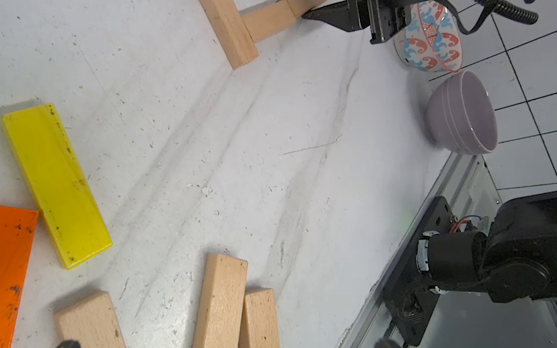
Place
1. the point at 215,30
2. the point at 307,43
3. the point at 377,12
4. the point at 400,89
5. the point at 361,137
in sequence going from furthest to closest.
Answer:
the point at 400,89 → the point at 361,137 → the point at 307,43 → the point at 377,12 → the point at 215,30

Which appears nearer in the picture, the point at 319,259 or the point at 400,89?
the point at 319,259

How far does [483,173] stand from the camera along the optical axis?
0.682 metres

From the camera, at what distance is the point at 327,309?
0.342 m

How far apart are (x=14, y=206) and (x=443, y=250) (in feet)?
1.402

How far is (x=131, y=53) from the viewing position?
0.242 m

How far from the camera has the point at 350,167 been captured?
41.0 centimetres

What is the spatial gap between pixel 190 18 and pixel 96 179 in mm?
156

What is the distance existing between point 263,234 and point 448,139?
1.157 feet

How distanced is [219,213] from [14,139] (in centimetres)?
15.1

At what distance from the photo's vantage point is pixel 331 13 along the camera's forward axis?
0.354m

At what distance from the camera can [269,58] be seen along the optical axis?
348 mm

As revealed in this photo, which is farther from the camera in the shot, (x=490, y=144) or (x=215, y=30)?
(x=490, y=144)

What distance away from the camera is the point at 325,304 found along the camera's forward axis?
1.120 feet

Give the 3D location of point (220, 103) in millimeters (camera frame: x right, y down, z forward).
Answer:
(-51, -57, 294)

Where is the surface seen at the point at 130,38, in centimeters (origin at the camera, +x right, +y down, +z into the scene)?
(-11.1, -9.6, 24.3)

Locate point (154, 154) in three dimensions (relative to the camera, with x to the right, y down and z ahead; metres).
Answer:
(-0.091, -0.014, 0.242)

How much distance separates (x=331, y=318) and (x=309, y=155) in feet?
0.476

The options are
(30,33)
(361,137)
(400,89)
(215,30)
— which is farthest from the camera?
(400,89)

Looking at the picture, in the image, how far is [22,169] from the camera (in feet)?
0.572

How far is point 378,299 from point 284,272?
14.0cm

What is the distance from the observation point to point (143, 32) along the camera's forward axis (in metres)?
0.252

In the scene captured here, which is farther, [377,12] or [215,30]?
[377,12]
